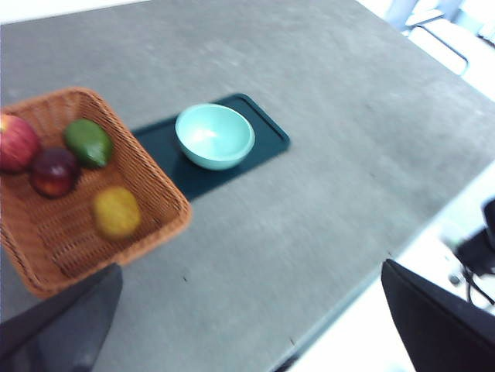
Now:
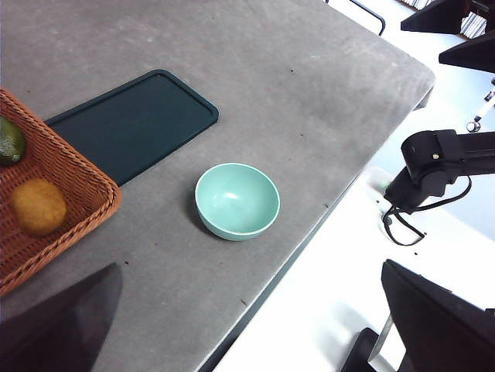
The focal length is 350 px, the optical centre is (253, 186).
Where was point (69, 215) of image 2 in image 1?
[141, 224]
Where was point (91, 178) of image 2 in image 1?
[166, 193]
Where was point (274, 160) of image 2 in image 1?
[340, 198]
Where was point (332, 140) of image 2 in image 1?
[404, 185]
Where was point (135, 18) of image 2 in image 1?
[224, 42]
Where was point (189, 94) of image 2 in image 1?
[264, 120]
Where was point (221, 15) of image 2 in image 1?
[304, 45]
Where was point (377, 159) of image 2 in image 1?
[451, 212]
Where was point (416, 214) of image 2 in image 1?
[488, 278]
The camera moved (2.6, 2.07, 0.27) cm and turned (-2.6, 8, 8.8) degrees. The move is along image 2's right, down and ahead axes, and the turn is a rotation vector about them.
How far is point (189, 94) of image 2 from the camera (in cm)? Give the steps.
Match in image 1: (264, 120)
Lens distortion: small
Without the rotation = (264, 120) rotated by (2.6, -8, -8.8) degrees = (203, 106)
Shift in x = 203 - 189 = 14 px
Pixels from centre = 203 - 253 = -50 px
Depth = (focal length × move right - pixels from centre × move ahead) / shift = (350 × 2.6 - (-50) × 0.27) / 14 = (910 - (-13.5)) / 14 = 923.5 / 14 = 66.0 cm
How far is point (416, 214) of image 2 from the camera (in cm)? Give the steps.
Match in image 1: (488, 278)
Lens distortion: small
Without the rotation = (488, 278) rotated by (2.6, -8, -8.8) degrees = (430, 225)
Shift in x = 430 - 416 = 14 px
Pixels from centre = 430 - 253 = 177 px
Depth = (focal length × move right - pixels from centre × move ahead) / shift = (350 × 2.6 - 177 × 0.27) / 14 = (910 - 47.79) / 14 = 862.21 / 14 = 61.6 cm
